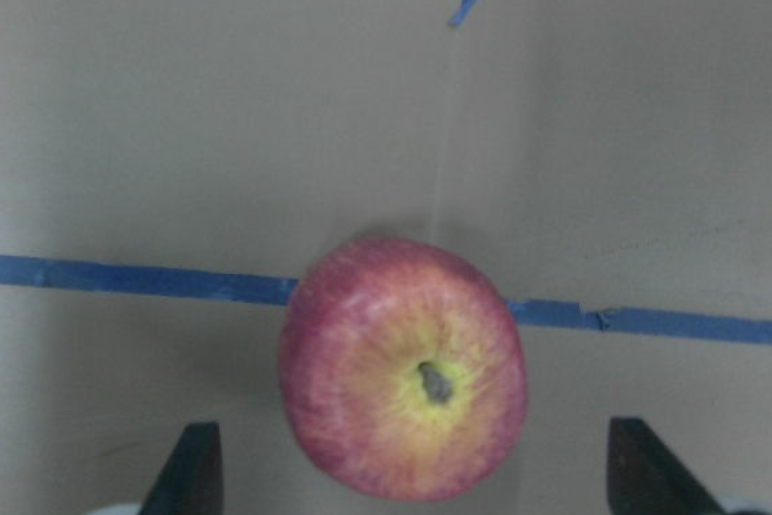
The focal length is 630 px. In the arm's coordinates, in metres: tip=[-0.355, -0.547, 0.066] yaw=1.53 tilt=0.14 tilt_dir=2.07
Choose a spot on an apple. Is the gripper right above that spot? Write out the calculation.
Apple: at (404, 382)
Spot straight below the gripper: (407, 427)
Gap right in the image ≈ 0.000 m
Gap up in the image ≈ 0.011 m
Image right, in the arm's axes = (cos(yaw), sin(yaw)) = (cos(1.53), sin(1.53)) = (0.041, 0.999)
Image up, in the arm's axes = (-sin(yaw), cos(yaw)) = (-0.999, 0.041)
Move = gap right · image right + gap up · image up = 0.000 · (0.041, 0.999) + 0.011 · (-0.999, 0.041) = (-0.011, 0.000) m
Goal = tip + move = (-0.355, -0.547) + (-0.011, 0.000) = (-0.366, -0.547) m
Length of the move = √((-0.011)² + 0.000²) = 0.011 m
Lined up (within 0.02 m)? 0.011 < 0.02, so yes
